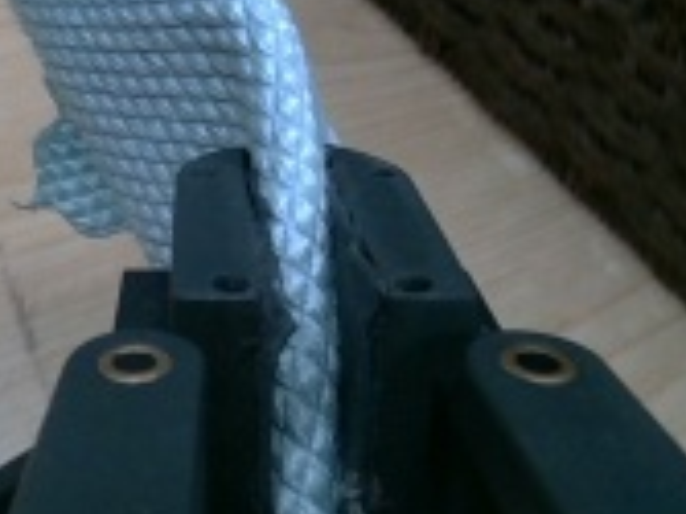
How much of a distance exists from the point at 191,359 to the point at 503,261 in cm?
15.9

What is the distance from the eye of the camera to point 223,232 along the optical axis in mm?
86

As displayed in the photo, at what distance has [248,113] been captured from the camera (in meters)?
0.102

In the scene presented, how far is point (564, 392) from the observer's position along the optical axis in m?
0.073

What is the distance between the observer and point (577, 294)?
22.2cm

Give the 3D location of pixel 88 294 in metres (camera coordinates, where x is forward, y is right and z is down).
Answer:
(0.199, -0.058, 0.009)

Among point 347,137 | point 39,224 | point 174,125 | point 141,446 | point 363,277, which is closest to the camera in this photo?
point 141,446

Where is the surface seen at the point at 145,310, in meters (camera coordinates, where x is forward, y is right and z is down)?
(0.086, -0.019, 0.005)

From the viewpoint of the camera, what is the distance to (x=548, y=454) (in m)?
0.066

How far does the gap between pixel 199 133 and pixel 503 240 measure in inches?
5.01

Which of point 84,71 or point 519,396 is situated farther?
point 84,71

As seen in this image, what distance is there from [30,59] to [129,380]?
0.184 meters

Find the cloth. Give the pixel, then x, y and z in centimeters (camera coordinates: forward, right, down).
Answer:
(145, 6), at (10.3, -2.4, -3.0)

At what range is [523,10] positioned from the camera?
0.216 meters

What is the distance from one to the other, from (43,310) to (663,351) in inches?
5.54

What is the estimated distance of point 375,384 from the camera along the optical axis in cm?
8.2

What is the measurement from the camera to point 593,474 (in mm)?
64

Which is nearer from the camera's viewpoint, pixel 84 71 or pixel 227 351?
pixel 227 351
